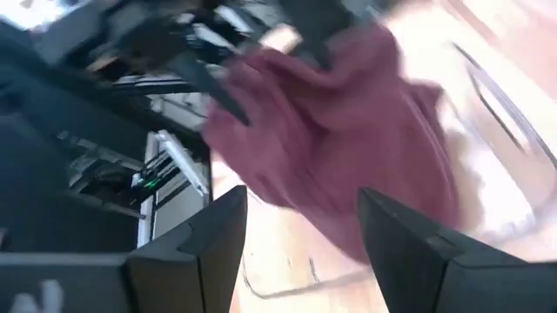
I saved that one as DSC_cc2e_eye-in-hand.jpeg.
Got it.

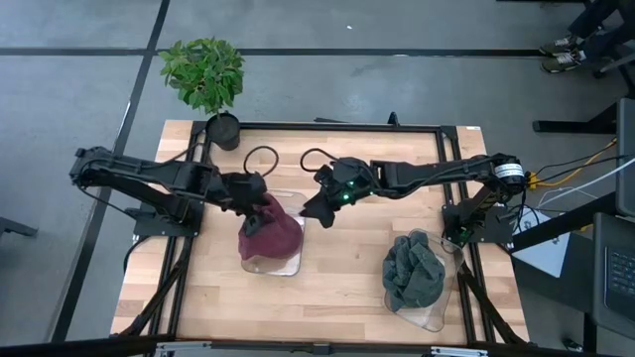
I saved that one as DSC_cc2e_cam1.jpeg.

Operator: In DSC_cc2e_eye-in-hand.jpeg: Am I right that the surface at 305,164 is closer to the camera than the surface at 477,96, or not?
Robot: Yes
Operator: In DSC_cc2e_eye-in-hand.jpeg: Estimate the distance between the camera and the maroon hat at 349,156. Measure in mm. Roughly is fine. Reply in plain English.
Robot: 215 millimetres.
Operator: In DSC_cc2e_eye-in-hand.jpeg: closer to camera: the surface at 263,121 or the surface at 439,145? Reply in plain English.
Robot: The surface at 263,121 is nearer the lens.
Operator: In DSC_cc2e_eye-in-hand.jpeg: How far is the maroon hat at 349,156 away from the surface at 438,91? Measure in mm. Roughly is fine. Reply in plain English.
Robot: That's roughly 117 millimetres.
